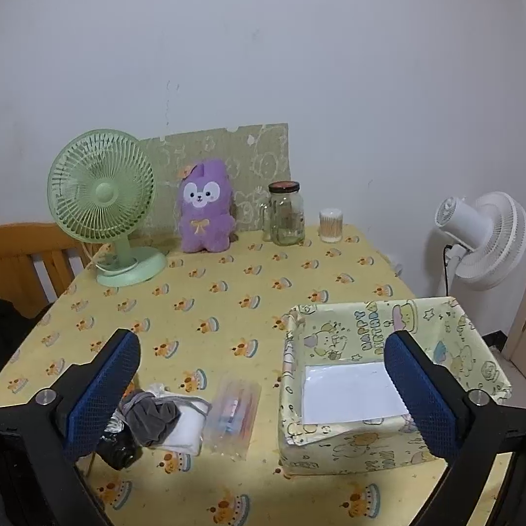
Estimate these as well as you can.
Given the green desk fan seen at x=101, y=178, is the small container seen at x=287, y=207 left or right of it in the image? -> Right.
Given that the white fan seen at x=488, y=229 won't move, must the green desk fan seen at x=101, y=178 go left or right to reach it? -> Right.
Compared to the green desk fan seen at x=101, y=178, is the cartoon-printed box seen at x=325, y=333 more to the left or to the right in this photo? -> Right.
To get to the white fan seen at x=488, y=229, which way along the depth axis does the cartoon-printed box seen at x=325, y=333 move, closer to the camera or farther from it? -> Farther.
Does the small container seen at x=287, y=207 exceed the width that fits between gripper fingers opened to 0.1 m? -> No.
